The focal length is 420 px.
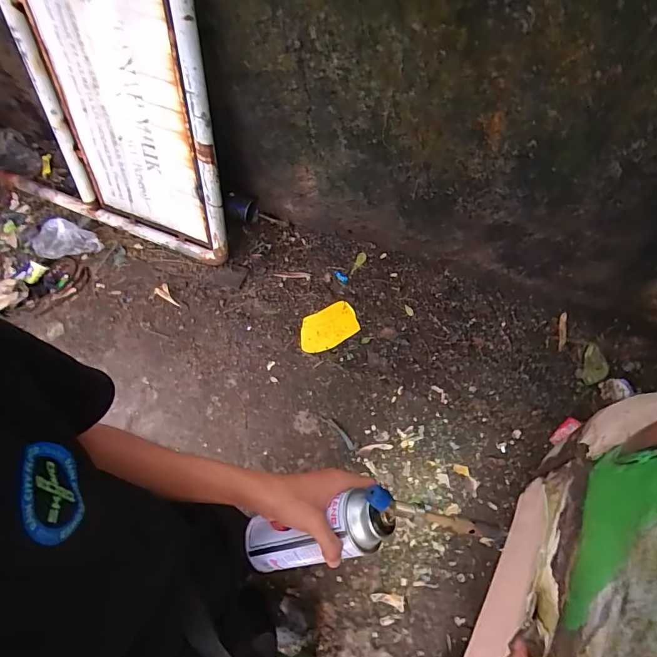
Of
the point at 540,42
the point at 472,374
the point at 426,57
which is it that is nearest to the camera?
the point at 540,42

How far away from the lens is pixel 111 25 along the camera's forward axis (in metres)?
1.094

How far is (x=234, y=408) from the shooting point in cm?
137.8

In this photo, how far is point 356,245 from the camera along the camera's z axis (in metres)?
1.570

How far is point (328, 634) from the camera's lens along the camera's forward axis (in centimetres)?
112.2

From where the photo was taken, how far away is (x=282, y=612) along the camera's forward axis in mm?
1119

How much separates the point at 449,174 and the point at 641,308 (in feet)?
2.406

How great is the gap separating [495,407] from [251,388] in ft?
2.608

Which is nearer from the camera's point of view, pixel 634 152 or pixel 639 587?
pixel 639 587

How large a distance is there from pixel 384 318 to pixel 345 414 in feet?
1.218

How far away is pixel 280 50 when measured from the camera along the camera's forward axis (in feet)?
3.490

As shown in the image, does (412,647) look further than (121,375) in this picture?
No

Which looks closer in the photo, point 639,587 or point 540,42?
point 639,587

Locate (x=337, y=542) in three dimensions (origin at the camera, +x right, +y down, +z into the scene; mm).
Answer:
(9, 216, 420)

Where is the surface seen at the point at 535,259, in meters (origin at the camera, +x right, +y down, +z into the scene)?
(0.651, -0.218, 1.311)

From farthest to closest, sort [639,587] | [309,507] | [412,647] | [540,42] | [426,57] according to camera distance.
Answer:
[412,647]
[426,57]
[540,42]
[309,507]
[639,587]

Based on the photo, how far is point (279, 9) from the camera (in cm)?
97.4

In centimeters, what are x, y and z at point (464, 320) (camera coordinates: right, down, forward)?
(47.2, -2.9, 144.5)

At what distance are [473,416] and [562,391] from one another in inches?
11.63

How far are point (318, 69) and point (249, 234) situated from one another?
2.214 ft

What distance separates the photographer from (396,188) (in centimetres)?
130.2

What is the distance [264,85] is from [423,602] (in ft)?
4.859

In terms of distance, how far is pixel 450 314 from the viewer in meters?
1.458
